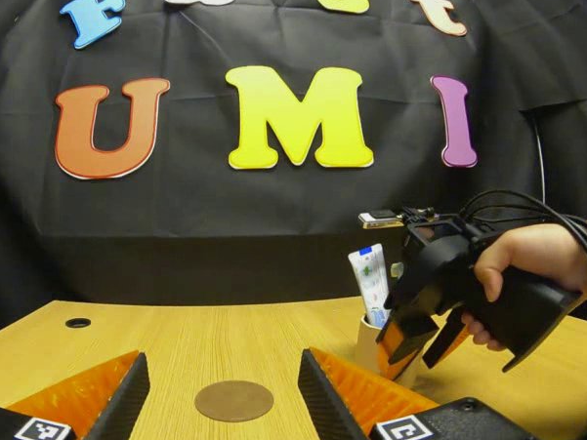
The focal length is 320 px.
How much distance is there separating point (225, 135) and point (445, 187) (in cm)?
58.0

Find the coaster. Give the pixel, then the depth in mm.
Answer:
(233, 400), 292 mm

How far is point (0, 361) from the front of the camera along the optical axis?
244 millimetres

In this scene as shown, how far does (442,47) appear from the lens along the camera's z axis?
782mm

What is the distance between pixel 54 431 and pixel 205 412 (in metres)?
0.268

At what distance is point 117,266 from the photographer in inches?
22.74

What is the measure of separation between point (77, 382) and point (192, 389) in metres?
0.266

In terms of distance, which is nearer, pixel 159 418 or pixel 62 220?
pixel 159 418

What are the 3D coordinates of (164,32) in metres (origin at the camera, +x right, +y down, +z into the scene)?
(-0.299, -0.562, 0.623)

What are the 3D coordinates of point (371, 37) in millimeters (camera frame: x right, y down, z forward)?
(267, -609, 767)

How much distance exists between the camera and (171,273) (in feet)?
1.999

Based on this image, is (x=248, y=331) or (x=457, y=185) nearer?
(x=248, y=331)

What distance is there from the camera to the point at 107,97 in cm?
57.9

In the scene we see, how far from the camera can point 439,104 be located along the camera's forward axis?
761mm

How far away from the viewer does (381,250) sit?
15.21 inches

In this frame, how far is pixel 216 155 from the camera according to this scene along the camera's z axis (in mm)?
643

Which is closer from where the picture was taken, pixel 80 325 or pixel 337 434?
pixel 337 434

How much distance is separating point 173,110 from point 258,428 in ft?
2.238
